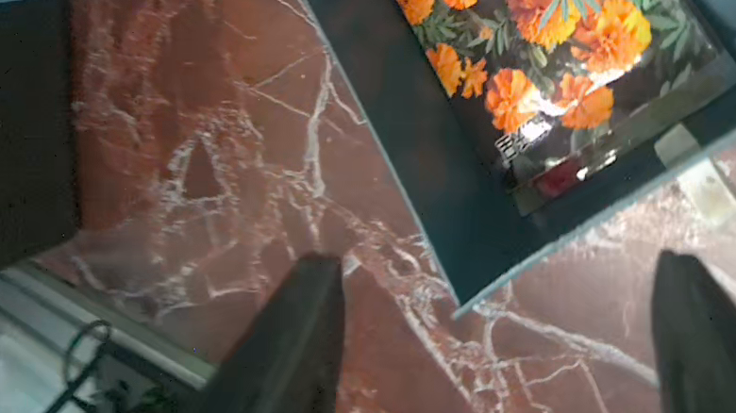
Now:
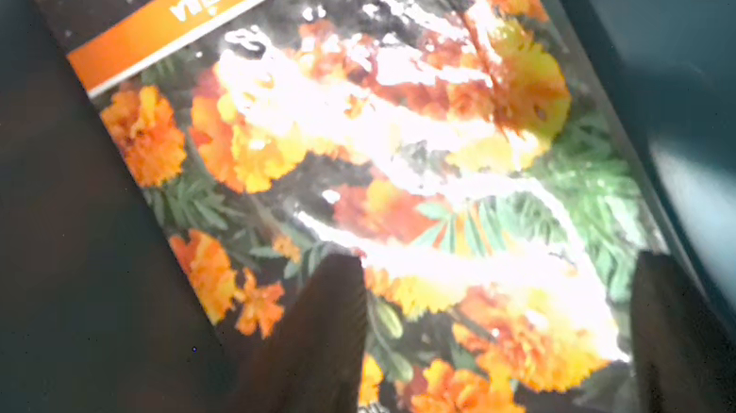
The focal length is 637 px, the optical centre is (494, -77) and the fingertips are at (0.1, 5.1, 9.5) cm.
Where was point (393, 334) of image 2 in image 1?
[542, 64]
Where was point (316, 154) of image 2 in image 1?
out of view
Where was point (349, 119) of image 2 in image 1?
out of view
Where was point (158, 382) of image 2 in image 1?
[423, 151]
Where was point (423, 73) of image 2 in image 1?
out of view
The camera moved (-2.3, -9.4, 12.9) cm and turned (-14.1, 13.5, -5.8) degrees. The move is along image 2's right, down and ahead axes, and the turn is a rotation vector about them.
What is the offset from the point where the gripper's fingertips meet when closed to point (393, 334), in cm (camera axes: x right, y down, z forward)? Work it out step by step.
Match in image 1: (542, 64)
Lens distortion: small
Corrected for the turn = (542, 64) rotated by (14.1, -13.5, 5.8) degrees = (385, -98)
Disparity in y = -98 - 334 = -432 px
Pixels from centre = -98 - (-77) = -21 px
Depth = (focal length * move down - pixels from centre * move ahead) / disparity = (637 * (-9.4) - (-21) * 12.9) / (-432) = (-5987.8 - (-270.9)) / (-432) = -5716.9 / (-432) = 13.2 cm
Right of the camera ≈ -2.1 cm
Down from the camera ≈ 8.0 cm
Offset = (right, down, depth) - fingertips = (-2.1, 8.0, 13.2) - (0.1, 5.1, 9.5) = (-2.2, 2.9, 3.7) cm
Between the fingers? no
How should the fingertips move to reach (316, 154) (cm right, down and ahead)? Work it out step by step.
Match in image 1: out of view, so can't triangulate
Depth ≈ 13.3 cm
Right of the camera ≈ -3.7 cm
Down from the camera ≈ 4.5 cm
Offset = (right, down, depth) - fingertips = (-3.7, 4.5, 13.3) - (0.1, 5.1, 9.5) = (-3.8, -0.6, 3.8) cm
Between the fingers? no
